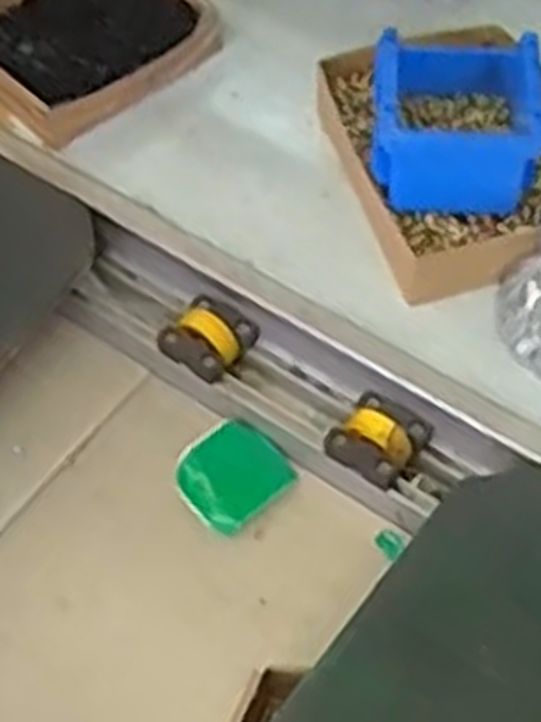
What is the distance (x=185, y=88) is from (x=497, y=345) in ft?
1.131

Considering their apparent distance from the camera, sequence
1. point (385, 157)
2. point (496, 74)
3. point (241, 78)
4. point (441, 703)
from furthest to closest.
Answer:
point (241, 78) → point (496, 74) → point (385, 157) → point (441, 703)

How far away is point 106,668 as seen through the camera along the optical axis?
81.2 cm

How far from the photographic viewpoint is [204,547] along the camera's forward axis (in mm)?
858

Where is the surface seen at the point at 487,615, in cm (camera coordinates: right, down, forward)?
(12.3, 14.5, 70.8)

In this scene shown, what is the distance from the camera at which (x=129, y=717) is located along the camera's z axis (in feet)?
2.611

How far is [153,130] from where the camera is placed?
990 millimetres

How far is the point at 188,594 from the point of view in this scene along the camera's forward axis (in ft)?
2.757

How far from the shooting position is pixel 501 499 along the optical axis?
29.11 inches

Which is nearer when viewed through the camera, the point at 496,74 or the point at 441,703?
the point at 441,703

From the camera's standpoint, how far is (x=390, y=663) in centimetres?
69.6

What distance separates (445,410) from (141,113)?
35.3 cm

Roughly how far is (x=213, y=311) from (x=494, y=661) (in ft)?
1.100

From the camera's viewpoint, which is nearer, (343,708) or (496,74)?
(343,708)

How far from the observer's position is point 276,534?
856 millimetres

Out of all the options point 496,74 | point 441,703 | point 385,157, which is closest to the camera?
point 441,703

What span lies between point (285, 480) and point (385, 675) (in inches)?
8.28

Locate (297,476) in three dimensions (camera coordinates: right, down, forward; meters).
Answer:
(0.019, 0.082, 0.876)

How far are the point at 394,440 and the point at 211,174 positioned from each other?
0.886 ft

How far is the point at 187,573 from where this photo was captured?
84.9 cm

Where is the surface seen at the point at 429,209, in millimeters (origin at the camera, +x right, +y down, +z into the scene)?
(108, -103, 856)

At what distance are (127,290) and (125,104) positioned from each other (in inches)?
6.45

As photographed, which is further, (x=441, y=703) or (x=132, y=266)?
(x=132, y=266)
